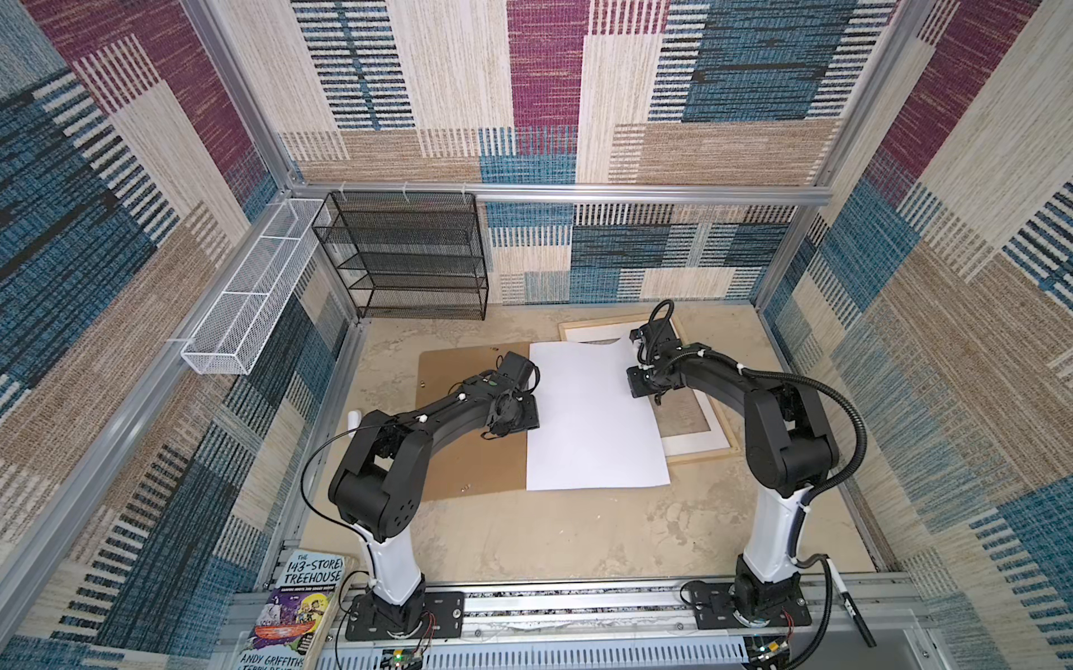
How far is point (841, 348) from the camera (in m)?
0.948
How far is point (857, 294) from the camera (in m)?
0.895
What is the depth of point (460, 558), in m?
0.813
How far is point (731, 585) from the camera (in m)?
0.771
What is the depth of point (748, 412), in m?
0.558
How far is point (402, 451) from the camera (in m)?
0.494
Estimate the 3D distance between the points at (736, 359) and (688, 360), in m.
0.491
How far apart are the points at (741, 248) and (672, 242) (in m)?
0.190
